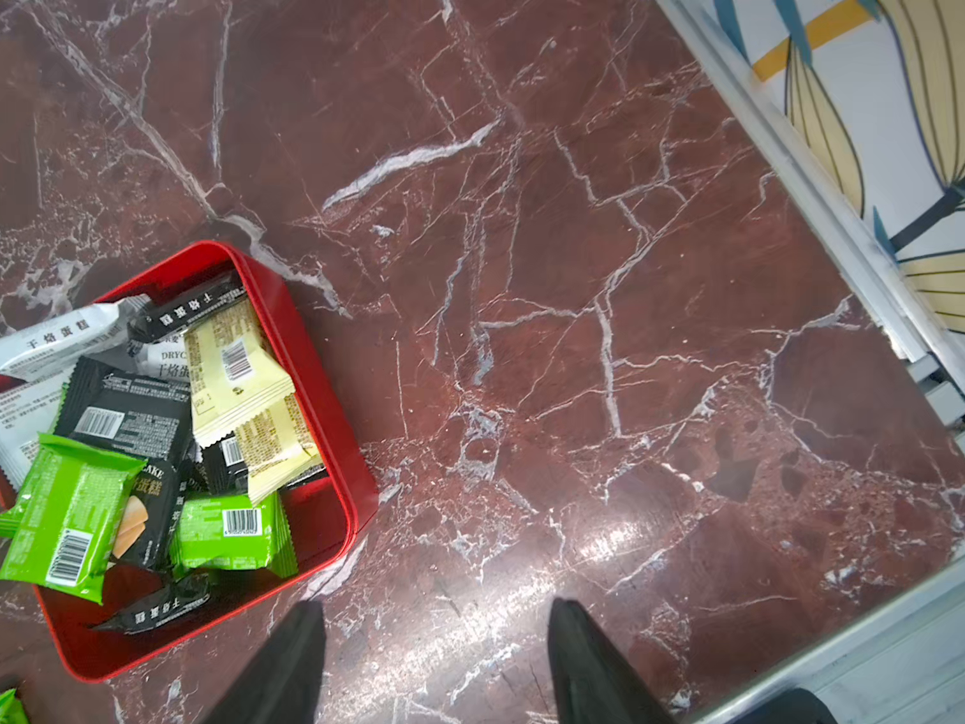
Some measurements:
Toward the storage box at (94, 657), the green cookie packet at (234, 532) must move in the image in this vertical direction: down.
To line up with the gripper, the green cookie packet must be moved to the right in this image.
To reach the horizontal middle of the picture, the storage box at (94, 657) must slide right.
